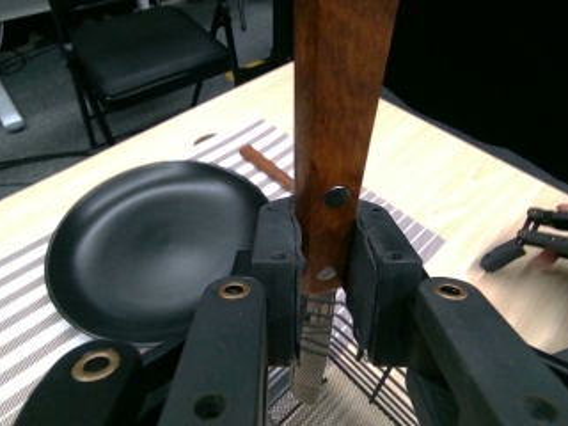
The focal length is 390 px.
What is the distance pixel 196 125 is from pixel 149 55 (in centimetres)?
68.9

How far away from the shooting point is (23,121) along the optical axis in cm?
154.6

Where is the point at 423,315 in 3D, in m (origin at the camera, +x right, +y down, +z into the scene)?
(0.025, 0.019, 0.069)

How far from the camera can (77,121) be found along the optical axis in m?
1.594

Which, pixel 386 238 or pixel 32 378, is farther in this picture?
pixel 32 378

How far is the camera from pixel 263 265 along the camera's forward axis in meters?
0.077

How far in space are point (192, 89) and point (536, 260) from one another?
1.616 meters

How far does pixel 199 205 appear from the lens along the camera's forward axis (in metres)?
0.410

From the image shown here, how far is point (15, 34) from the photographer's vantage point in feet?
6.476

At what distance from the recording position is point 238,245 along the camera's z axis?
0.376 meters

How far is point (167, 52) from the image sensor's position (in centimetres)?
108.8

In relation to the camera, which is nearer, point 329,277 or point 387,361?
point 387,361

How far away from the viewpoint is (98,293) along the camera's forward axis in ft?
1.117

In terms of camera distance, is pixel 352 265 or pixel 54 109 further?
pixel 54 109

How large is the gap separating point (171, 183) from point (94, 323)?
0.547 ft

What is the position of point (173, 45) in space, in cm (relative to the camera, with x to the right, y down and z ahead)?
(-32.2, -48.7, 111.9)

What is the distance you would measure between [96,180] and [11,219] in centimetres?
9.3

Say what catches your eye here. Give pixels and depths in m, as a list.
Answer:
- wooden-handled knife (338, 134): 0.075 m
